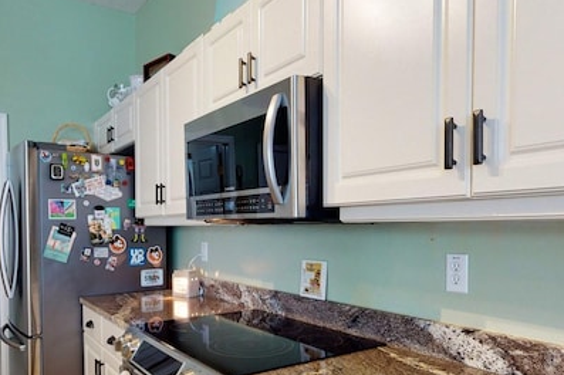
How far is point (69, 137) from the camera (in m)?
3.22
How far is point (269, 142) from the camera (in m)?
1.23
